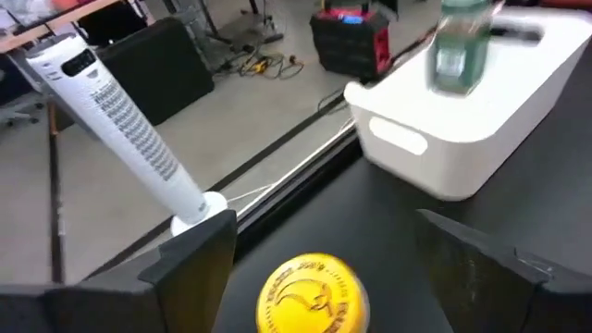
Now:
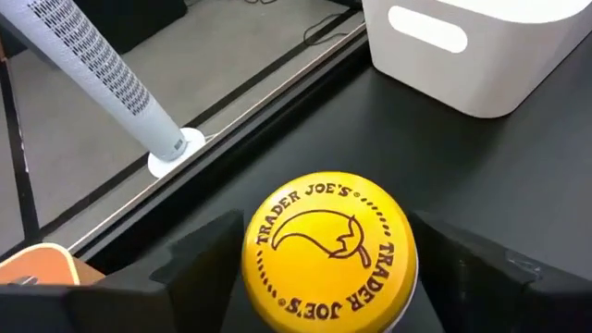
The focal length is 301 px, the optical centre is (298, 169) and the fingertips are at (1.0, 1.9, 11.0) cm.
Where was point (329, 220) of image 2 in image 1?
[310, 286]
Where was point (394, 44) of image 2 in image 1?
[377, 144]
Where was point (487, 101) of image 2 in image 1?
[450, 190]
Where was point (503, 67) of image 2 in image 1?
[454, 167]
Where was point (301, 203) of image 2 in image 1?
[294, 275]
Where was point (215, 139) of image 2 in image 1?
[242, 214]
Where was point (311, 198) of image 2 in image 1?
[300, 271]
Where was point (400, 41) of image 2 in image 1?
[379, 142]
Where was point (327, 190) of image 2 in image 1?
[311, 266]
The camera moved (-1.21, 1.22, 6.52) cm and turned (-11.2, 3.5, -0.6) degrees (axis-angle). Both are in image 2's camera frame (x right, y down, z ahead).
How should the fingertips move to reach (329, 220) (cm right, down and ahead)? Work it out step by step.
In image 1: (310, 286)
Lens distortion: small
Corrected for the turn = (310, 286) rotated by (11.2, -3.5, 0.6) degrees = (291, 222)
Parallax in x = 291 − 329 = -38 px
Pixels from centre = 291 − 298 = -7 px
Depth = (focal length × move right − pixels from centre × move ahead) ÷ parallax = (301 × (-1.21) − (-7) × 6.52) ÷ (-38) = (-364.21 − (-45.64)) ÷ (-38) = -318.57 ÷ (-38) = 8.4 cm
Right of the camera = (x − centre x) × depth ÷ focal length = (329 − 298) × 8.4 ÷ 301 = 0.9 cm
Down from the camera = (y − centre y) × depth ÷ focal length = (220 − 169) × 8.4 ÷ 301 = 1.4 cm
From the fingertips = (right, down, depth) − fingertips = (0.9, 1.4, 8.4) − (1.0, 1.9, 11.0) = (-0.1, -0.5, -2.6) cm
Between the fingers? maybe
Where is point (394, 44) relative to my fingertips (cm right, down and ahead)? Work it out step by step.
In image 1: (377, 144)
Lens distortion: small
Corrected for the turn = (377, 144) rotated by (11.2, -3.5, 0.6) degrees = (361, 85)
Parallax in y = 85 − 44 = 41 px
Pixels from centre = 85 − 169 = -84 px
Depth = (focal length × move down − pixels from centre × move ahead) ÷ parallax = (301 × 1.22 − (-84) × 6.52) ÷ 41 = (367.22 − (-547.68)) ÷ 41 = 914.9 ÷ 41 = 22.3 cm
Right of the camera = (x − centre x) × depth ÷ focal length = (394 − 298) × 22.3 ÷ 301 = 7.1 cm
Down from the camera = (y − centre y) × depth ÷ focal length = (44 − 169) × 22.3 ÷ 301 = -9.3 cm
From the fingertips = (right, down, depth) − fingertips = (7.1, -9.3, 22.3) − (1.0, 1.9, 11.0) = (6.1, -11.2, 11.3) cm
Between the fingers? no
